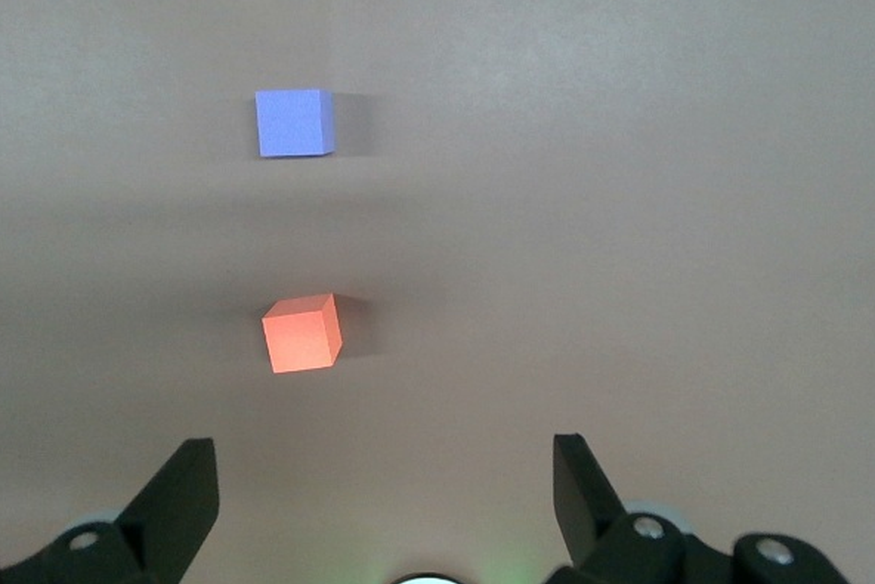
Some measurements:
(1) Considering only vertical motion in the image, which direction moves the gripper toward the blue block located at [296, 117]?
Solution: up
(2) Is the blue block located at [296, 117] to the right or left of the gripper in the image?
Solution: left
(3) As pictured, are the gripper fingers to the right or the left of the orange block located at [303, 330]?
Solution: right
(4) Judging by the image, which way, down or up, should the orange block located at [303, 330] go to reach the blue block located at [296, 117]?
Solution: up
